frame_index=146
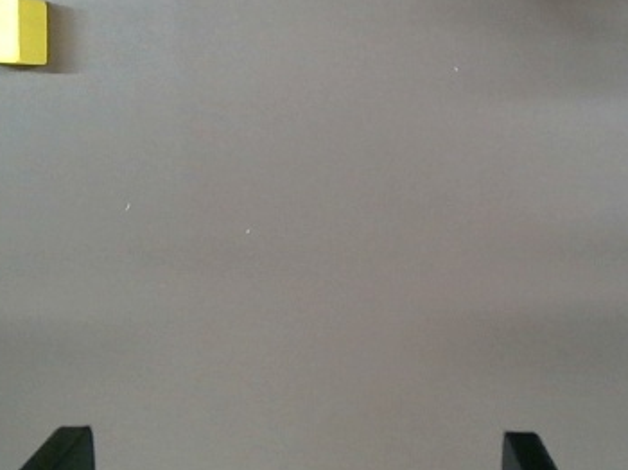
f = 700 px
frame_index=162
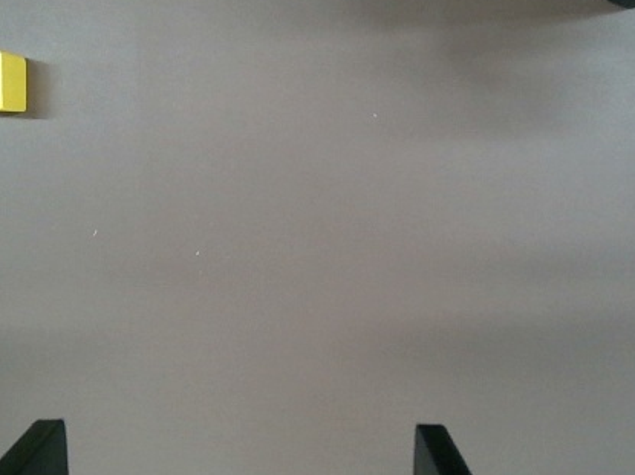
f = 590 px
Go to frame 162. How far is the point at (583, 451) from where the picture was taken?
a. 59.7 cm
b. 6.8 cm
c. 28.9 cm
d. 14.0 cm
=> a. 59.7 cm
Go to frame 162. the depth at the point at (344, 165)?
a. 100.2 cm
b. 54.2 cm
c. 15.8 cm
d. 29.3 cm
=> b. 54.2 cm
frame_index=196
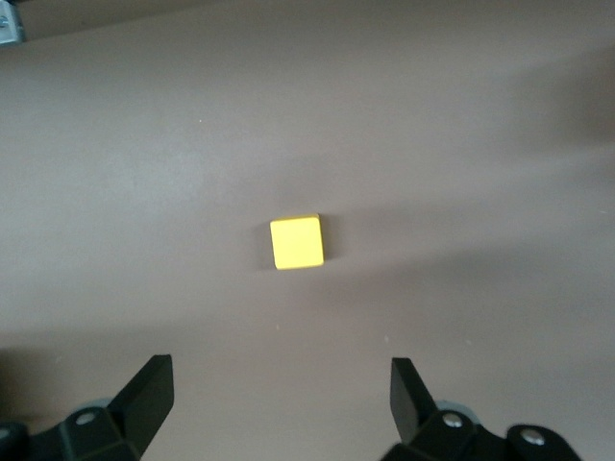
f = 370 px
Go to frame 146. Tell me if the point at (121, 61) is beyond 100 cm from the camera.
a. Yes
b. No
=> b. No
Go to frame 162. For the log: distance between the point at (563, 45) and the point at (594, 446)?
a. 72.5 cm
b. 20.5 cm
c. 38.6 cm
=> c. 38.6 cm
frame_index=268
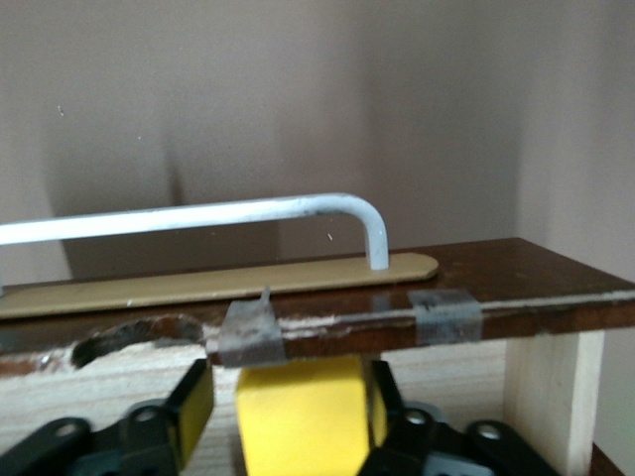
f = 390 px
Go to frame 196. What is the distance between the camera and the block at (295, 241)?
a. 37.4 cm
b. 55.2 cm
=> a. 37.4 cm
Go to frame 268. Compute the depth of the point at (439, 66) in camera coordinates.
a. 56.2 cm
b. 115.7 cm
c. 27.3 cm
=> c. 27.3 cm
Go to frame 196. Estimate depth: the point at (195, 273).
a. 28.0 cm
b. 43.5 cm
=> b. 43.5 cm
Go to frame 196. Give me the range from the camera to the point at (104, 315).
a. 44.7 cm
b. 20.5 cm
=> a. 44.7 cm
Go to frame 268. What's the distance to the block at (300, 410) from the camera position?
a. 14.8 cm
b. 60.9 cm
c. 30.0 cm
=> a. 14.8 cm
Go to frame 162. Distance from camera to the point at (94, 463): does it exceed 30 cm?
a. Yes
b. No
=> a. Yes
